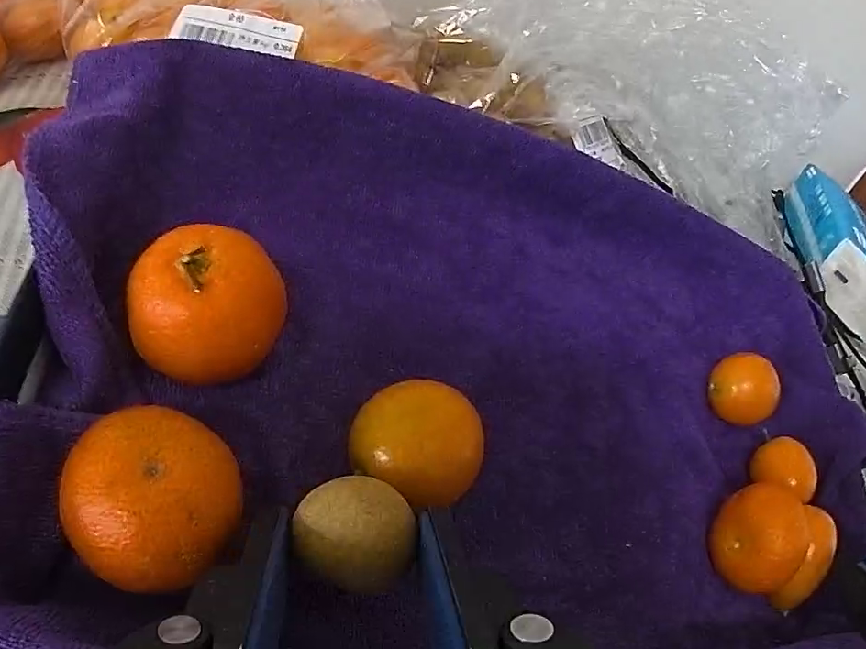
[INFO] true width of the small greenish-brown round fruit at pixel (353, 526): 0.025 meters
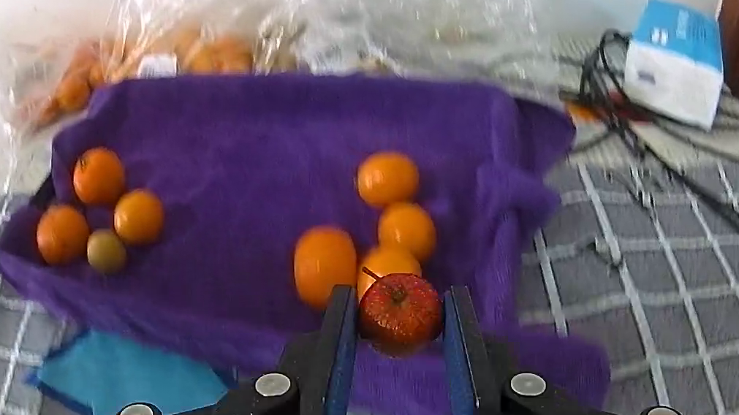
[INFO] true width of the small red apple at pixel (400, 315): 0.020 meters
